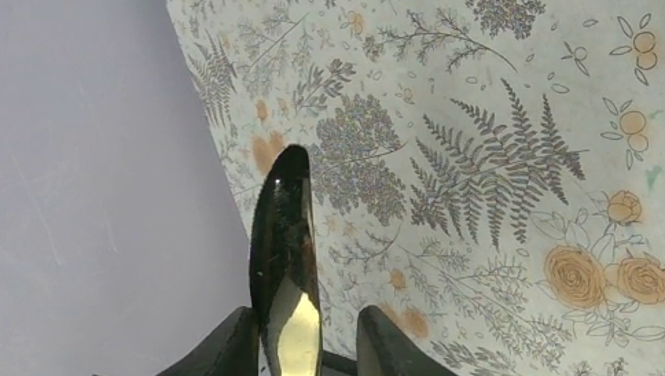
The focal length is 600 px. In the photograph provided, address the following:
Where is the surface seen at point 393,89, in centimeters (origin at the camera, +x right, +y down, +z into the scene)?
(4.2, -6.6, 42.0)

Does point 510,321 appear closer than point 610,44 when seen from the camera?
No

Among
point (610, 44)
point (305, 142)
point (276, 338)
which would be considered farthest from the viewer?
point (305, 142)

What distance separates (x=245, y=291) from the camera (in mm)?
781

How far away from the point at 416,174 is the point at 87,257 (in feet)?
1.453

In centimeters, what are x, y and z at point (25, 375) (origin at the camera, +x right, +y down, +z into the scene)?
(-34.7, 21.1, 63.8)

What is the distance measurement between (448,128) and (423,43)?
2.17 inches

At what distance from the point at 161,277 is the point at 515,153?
511 millimetres

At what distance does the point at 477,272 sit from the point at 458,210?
4.5cm

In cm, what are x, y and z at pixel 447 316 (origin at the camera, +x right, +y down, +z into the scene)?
(8.7, 9.9, 45.1)

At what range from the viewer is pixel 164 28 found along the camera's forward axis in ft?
2.491

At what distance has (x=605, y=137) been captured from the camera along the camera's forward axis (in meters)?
0.301

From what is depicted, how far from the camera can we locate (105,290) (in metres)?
0.691

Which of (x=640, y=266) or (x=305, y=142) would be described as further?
(x=305, y=142)

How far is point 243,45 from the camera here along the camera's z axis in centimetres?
58.0

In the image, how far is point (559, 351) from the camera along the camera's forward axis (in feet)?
1.207

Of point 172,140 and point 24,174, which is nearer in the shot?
point 24,174

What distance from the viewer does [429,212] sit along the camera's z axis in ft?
1.414

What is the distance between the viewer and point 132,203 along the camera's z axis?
0.718 m

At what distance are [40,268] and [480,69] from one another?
54.2cm

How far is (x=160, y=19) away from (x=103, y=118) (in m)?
0.147

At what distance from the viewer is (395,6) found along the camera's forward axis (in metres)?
0.394

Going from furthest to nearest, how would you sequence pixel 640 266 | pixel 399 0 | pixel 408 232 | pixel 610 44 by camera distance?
pixel 408 232, pixel 399 0, pixel 640 266, pixel 610 44
